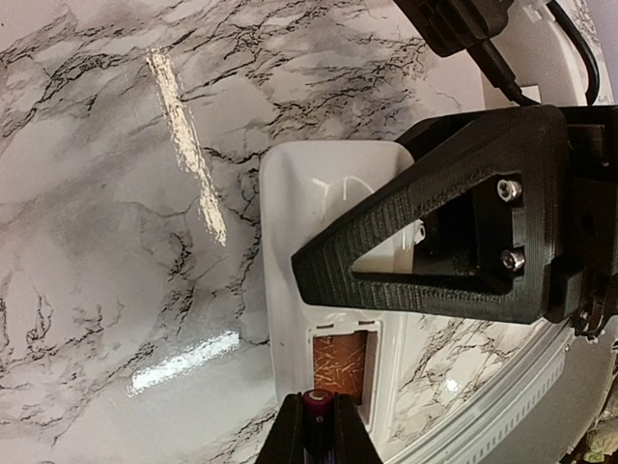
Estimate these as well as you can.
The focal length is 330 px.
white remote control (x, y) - column 290, row 222
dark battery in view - yes
